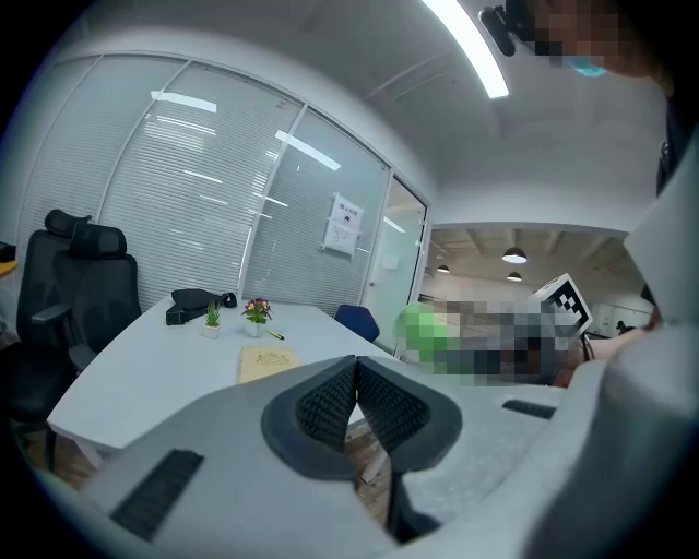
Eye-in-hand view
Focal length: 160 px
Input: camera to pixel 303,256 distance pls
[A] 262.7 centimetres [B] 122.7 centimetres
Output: [B] 122.7 centimetres
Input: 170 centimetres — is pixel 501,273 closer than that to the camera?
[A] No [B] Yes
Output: [A] No
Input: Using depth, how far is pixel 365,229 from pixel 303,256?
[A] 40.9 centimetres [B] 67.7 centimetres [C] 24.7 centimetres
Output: [B] 67.7 centimetres
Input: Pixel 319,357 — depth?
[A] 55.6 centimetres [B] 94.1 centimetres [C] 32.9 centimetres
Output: [A] 55.6 centimetres
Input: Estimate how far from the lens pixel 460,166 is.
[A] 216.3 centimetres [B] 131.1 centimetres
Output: [A] 216.3 centimetres
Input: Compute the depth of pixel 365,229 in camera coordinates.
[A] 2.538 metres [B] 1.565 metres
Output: [B] 1.565 metres
